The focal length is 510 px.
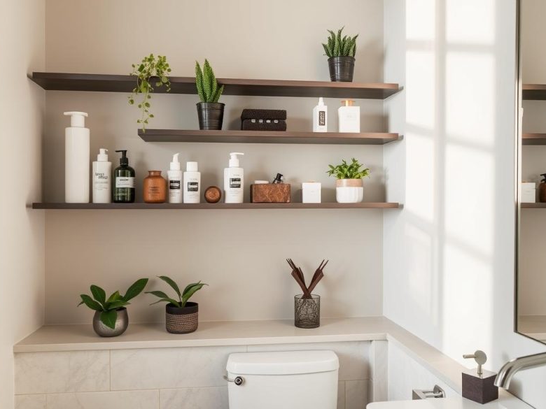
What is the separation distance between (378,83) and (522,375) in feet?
4.25

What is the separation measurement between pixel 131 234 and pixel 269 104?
834 mm

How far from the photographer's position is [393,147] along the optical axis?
221cm

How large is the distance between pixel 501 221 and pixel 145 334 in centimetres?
139

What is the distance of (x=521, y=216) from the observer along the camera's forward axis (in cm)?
130

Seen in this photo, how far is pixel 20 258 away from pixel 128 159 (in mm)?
589

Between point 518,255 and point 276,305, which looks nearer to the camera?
point 518,255

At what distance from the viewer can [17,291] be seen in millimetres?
1879

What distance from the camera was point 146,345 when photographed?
1915 mm

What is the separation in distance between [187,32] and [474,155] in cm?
136

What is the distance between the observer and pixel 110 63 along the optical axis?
2.20 meters

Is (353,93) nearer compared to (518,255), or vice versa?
(518,255)

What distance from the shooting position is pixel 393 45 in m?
2.20

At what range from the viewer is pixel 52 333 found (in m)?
2.03

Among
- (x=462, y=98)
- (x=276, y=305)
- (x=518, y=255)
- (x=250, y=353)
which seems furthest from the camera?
(x=276, y=305)

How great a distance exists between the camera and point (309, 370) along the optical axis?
6.05 ft

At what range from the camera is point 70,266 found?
219cm

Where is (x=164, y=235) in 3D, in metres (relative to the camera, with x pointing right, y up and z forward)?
(-0.47, -0.14, 2.23)

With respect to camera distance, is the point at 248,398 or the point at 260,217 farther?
the point at 260,217

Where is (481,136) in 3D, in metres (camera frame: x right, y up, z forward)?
(0.62, 0.20, 1.50)

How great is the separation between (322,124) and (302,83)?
189 millimetres

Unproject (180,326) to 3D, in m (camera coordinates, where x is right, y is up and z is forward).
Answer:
(-0.36, -0.48, 2.01)

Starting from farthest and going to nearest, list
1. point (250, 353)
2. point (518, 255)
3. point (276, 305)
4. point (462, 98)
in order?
1. point (276, 305)
2. point (250, 353)
3. point (462, 98)
4. point (518, 255)
